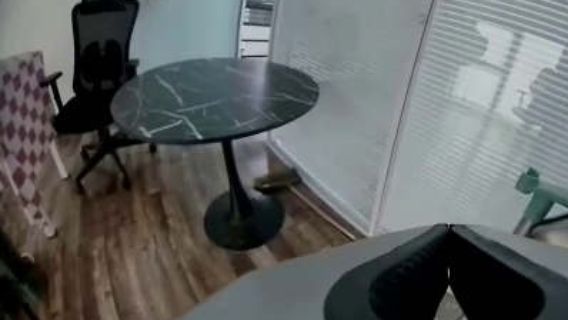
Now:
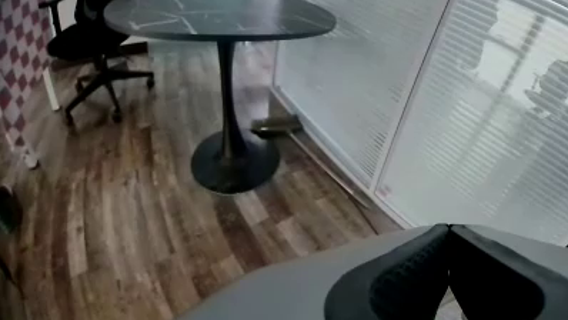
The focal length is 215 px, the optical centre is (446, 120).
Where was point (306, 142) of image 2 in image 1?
[306, 193]
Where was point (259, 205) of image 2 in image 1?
[271, 258]
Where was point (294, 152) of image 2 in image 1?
[297, 204]
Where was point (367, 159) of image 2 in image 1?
[364, 203]
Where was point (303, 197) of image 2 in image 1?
[310, 247]
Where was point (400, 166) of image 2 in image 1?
[393, 210]
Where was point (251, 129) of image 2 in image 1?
[254, 186]
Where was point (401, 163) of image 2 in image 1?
[394, 208]
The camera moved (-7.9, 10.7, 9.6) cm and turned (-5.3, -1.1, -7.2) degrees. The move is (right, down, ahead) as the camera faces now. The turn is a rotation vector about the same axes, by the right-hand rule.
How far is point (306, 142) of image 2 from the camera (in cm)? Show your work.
Same point in image 1: (306, 193)
Lens distortion: too large to triangulate
Depth ≈ 107.9 cm
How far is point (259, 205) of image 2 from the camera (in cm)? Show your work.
Same point in image 1: (271, 258)
Lens distortion: too large to triangulate
Depth ≈ 68.3 cm
